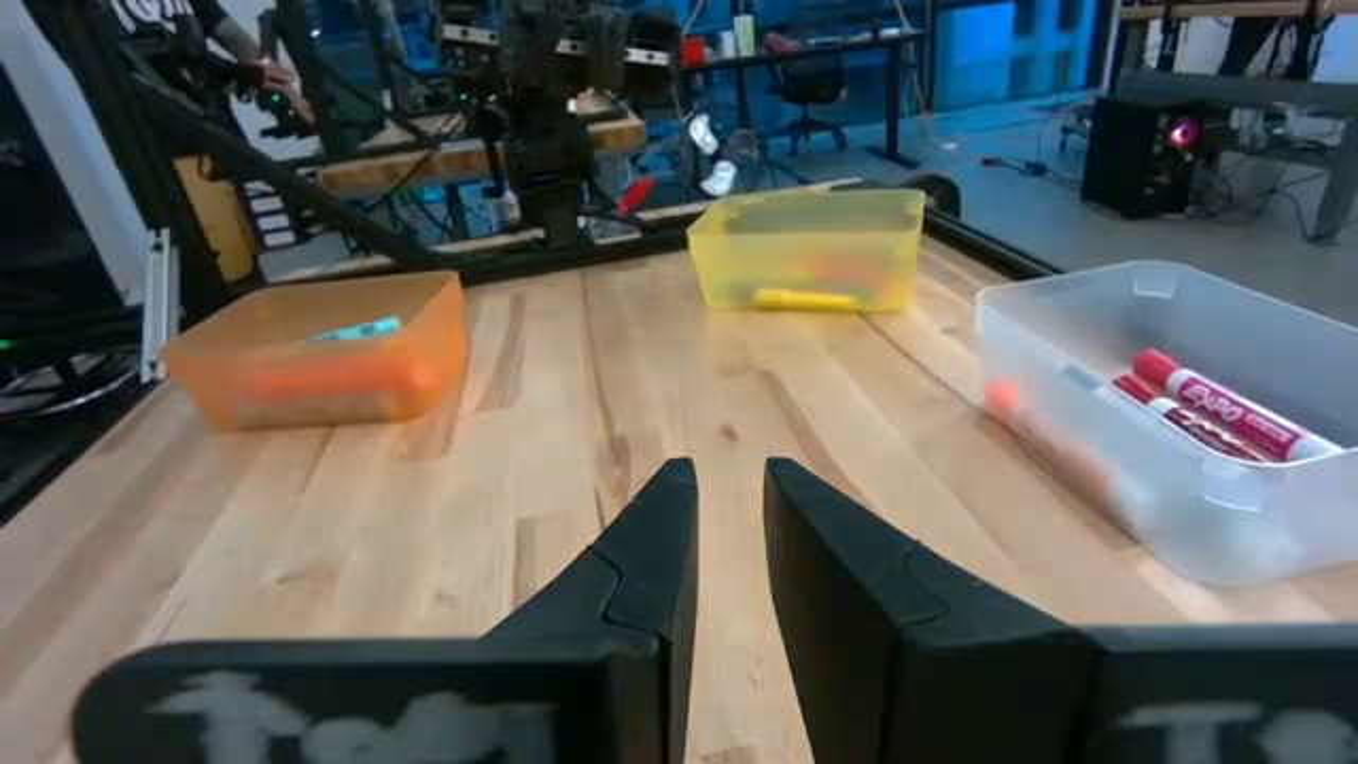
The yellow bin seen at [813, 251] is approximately 17.7 centimetres in width.
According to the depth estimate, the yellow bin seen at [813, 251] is 53.8 centimetres from the camera.
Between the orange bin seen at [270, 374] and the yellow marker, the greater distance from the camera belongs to the yellow marker.
